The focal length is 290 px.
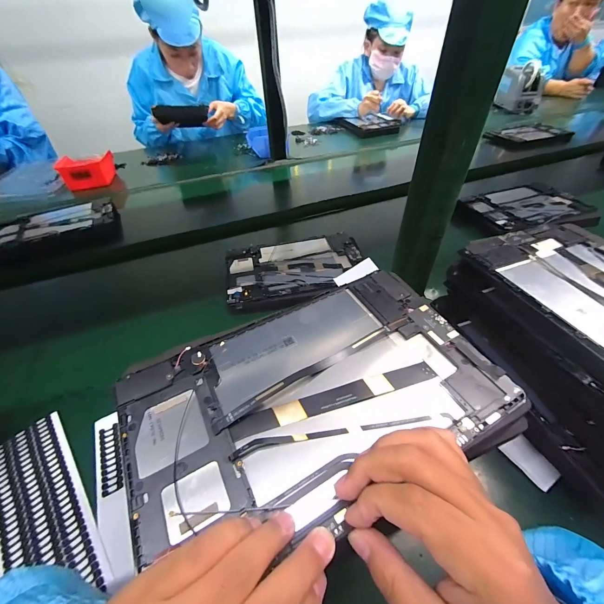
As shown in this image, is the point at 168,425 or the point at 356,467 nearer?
the point at 356,467

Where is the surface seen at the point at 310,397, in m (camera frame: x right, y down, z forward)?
(0.005, 0.064, 0.197)

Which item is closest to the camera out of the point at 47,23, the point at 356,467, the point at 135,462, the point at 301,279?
the point at 356,467

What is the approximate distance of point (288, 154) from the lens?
3.083 ft

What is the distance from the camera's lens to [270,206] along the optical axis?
1.060 meters

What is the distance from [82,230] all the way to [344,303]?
0.679 m

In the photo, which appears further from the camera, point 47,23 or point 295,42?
point 47,23

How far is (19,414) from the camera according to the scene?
1.145 feet

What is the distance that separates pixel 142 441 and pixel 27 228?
75.0cm

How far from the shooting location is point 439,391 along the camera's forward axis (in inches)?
7.72

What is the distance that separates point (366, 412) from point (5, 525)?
357mm

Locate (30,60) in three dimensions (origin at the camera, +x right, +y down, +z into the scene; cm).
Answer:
(-136.0, -121.3, 146.0)

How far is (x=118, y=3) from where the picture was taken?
61.68 inches

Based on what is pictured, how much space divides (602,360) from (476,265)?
0.425ft

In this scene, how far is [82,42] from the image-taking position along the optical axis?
5.144 feet

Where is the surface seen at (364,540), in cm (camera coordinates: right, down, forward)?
(2.9, 11.3, 13.8)

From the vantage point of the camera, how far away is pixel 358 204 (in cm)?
69.7

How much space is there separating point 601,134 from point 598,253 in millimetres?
2534

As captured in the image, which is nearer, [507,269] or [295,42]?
[507,269]

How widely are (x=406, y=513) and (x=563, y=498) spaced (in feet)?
0.827

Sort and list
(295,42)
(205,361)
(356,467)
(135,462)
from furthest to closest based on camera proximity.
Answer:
1. (295,42)
2. (205,361)
3. (135,462)
4. (356,467)

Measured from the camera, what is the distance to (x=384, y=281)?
0.266 metres

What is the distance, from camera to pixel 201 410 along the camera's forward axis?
191mm
